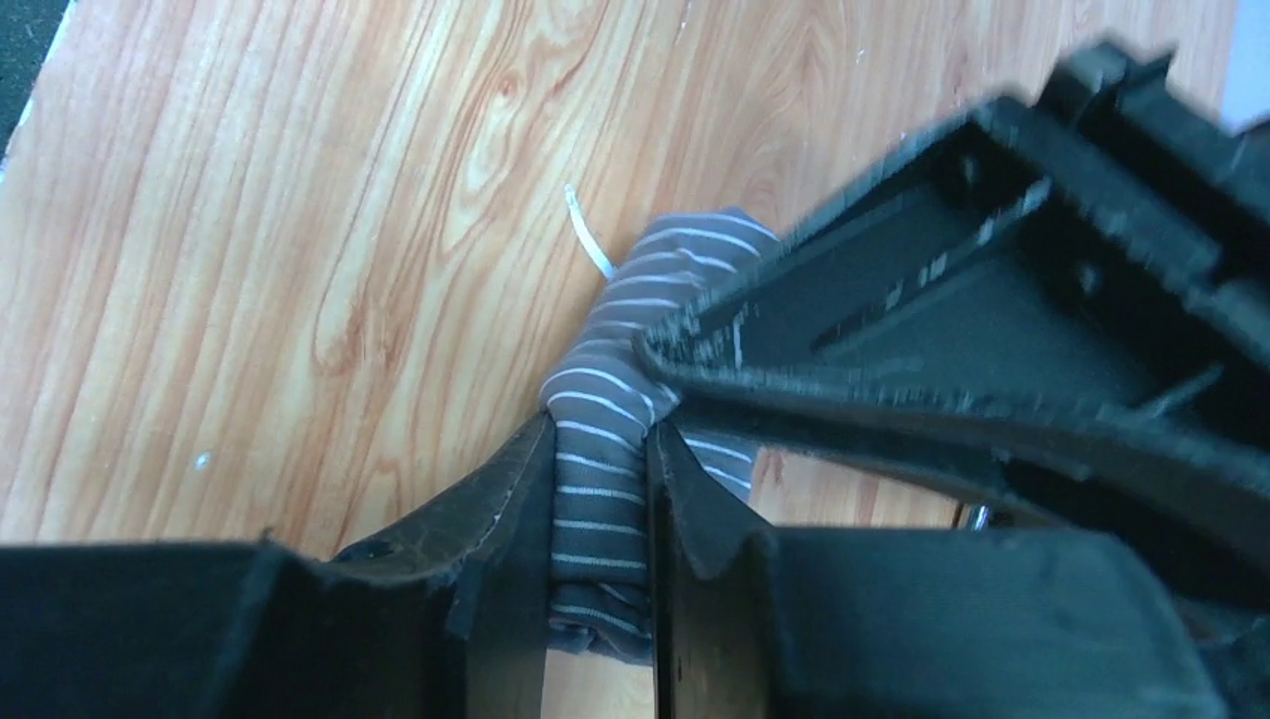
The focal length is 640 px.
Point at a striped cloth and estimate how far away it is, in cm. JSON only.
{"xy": [605, 403], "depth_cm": 13.3}
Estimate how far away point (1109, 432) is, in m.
0.098
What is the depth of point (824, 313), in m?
0.124
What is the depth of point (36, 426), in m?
0.104
